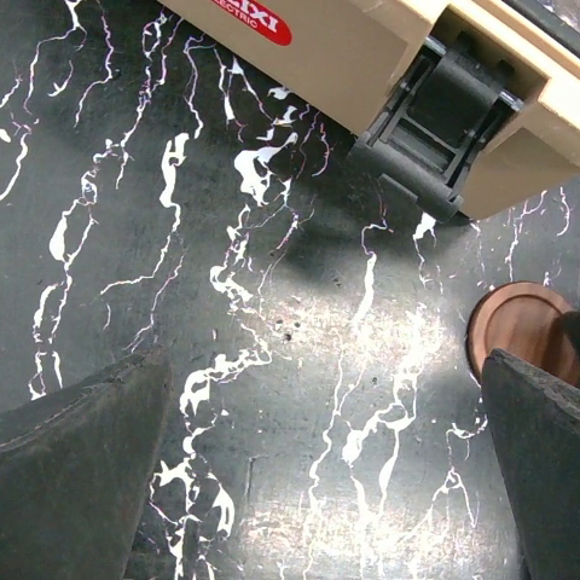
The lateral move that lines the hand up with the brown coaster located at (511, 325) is 12.9 centimeters right.
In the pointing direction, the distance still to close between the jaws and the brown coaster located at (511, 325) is 13.9 centimeters.
